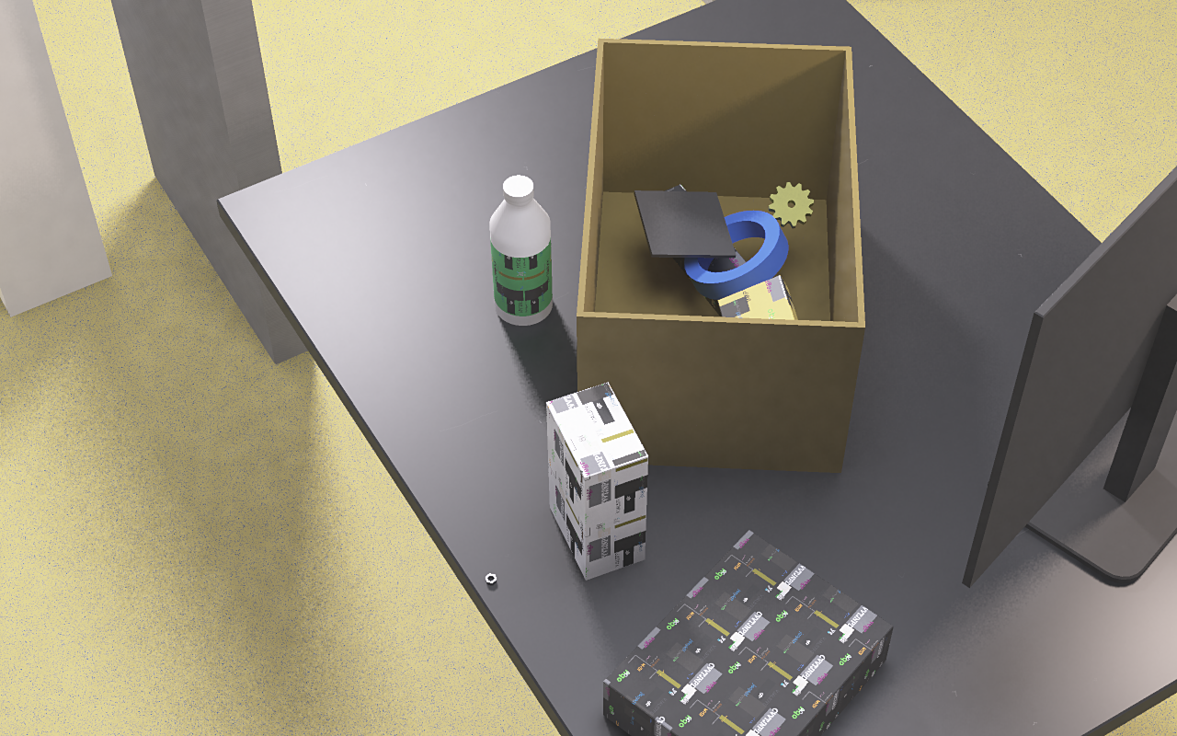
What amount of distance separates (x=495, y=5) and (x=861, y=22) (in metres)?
1.50

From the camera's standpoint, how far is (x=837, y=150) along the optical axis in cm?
201.0

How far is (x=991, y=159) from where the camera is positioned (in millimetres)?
2168

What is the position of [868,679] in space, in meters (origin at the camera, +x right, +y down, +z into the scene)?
(0.254, 0.282, 1.736)

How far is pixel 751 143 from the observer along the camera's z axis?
2063 millimetres

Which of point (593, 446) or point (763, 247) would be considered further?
point (763, 247)

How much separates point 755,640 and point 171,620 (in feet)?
4.48

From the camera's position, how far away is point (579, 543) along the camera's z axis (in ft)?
5.85

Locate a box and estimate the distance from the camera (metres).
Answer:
(597,480), 1.693 metres

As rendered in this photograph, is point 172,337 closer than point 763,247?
No

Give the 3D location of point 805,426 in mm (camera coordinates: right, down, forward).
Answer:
(208, 56, 1834)

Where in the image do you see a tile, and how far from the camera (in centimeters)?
(684, 224), 197.8 centimeters

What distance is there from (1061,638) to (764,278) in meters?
0.46

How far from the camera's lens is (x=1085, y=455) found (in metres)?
1.73

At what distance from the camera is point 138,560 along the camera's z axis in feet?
9.48

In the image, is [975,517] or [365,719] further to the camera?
[365,719]

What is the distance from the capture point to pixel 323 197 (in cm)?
213.4

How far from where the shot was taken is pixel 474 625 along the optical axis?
2.82 metres

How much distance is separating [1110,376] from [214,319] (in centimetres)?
189.3
